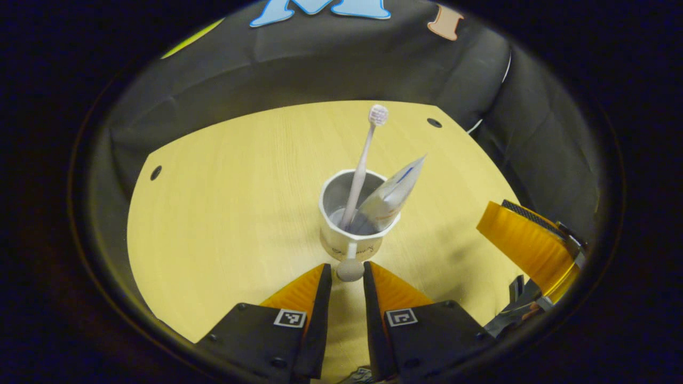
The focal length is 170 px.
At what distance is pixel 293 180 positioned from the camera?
30.1 centimetres

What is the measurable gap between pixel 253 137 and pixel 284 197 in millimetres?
211

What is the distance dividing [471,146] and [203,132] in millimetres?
871

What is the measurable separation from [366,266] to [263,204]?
0.213 meters

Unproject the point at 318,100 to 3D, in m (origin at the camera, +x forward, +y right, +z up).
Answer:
(0.459, -0.076, 0.346)

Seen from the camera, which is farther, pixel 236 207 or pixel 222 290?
pixel 236 207

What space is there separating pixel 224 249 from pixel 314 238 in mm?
157

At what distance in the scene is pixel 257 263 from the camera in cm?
22.0

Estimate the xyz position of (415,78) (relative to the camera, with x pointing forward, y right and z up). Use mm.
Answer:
(421, 258, 470)

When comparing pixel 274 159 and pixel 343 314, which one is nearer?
pixel 343 314

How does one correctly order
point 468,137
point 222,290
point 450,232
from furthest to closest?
point 468,137 > point 450,232 > point 222,290

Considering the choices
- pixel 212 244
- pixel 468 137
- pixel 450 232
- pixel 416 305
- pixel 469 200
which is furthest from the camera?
pixel 468 137

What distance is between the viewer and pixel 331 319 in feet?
0.607

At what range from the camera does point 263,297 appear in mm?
192

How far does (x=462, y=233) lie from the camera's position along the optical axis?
0.276 m

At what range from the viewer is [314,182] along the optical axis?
0.994 ft

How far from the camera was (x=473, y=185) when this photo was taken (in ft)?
1.135

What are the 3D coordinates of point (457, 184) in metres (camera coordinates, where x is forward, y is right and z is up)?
(0.339, 0.275, 0.030)

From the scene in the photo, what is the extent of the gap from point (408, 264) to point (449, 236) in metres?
0.110

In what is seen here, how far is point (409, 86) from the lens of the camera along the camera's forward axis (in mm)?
453

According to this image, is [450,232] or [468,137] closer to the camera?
[450,232]

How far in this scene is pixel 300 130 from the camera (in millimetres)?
375

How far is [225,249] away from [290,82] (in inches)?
19.82
